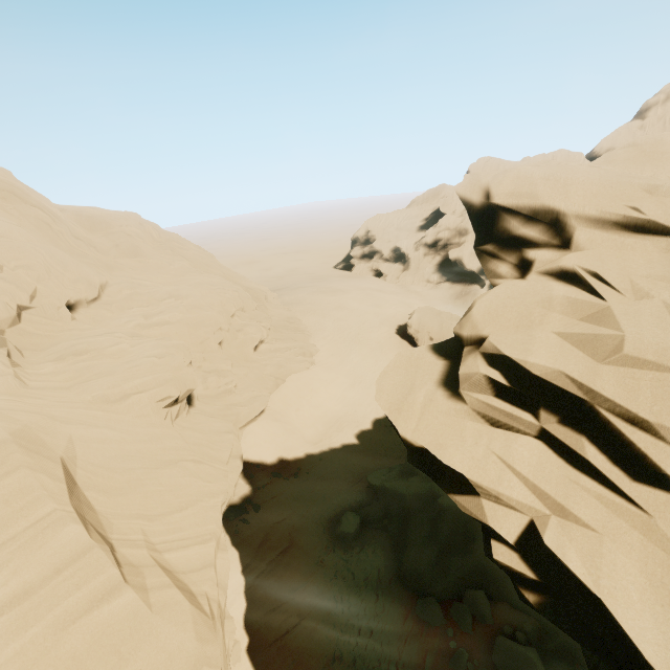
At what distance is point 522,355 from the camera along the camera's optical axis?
4.80 m

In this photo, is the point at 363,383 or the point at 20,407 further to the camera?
the point at 363,383

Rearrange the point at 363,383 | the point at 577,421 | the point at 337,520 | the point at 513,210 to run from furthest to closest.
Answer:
the point at 363,383
the point at 337,520
the point at 513,210
the point at 577,421

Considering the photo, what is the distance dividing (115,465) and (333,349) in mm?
32303

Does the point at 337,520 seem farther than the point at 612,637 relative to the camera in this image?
Yes

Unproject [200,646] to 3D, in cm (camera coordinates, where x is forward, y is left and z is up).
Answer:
(836, 336, -777)

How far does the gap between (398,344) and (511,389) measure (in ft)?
141

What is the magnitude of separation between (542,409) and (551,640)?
13454 mm

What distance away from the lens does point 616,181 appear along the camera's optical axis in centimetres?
568

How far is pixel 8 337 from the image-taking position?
17.0 metres

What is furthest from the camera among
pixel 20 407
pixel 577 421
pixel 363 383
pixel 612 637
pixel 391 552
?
pixel 363 383

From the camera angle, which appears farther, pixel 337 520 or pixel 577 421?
pixel 337 520

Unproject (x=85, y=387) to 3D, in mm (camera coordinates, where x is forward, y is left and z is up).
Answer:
(15836, 11803, -2499)

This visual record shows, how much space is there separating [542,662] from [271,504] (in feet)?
51.1

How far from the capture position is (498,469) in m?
4.69

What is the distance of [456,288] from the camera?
71.4 m

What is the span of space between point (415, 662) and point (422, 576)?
131 inches

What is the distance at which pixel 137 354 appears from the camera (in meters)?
19.4

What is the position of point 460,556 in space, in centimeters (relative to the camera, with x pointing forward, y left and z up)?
(1620, -605, -1071)

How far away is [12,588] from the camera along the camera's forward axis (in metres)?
7.66

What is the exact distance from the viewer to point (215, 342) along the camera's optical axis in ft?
92.8

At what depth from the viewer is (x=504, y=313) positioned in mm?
5668

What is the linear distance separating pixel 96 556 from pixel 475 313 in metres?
10.9
